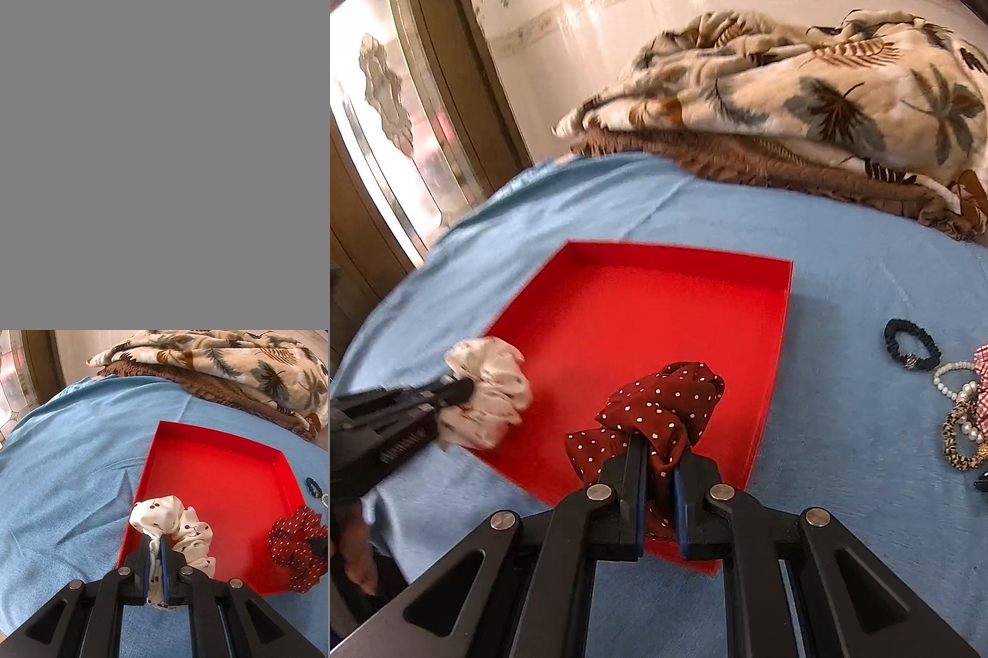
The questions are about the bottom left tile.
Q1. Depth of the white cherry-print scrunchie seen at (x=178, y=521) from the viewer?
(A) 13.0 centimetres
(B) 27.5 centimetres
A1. A

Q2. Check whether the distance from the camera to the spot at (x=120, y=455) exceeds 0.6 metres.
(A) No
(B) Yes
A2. A

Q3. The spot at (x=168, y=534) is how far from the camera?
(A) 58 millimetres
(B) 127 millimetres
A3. B

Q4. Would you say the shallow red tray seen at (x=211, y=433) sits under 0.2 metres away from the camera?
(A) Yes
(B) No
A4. B

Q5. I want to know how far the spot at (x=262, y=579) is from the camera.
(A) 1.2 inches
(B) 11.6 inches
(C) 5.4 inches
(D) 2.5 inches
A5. C

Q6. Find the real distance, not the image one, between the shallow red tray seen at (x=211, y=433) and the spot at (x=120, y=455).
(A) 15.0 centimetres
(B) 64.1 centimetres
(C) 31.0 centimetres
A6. A

